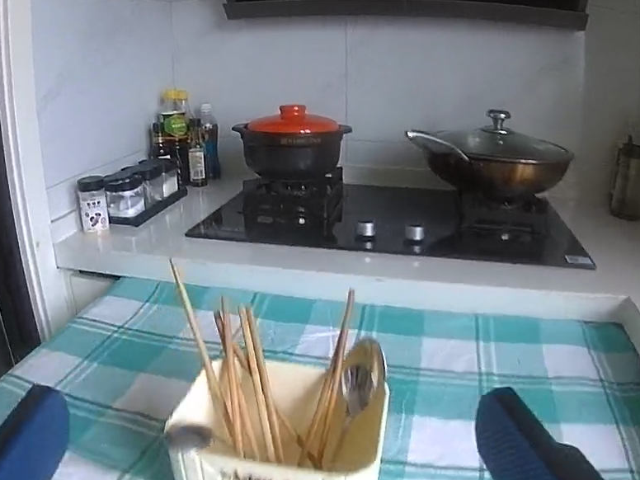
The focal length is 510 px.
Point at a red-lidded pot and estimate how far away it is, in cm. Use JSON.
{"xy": [294, 143], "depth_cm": 99.2}
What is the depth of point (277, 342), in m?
0.705
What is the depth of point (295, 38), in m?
1.246
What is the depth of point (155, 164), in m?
1.130
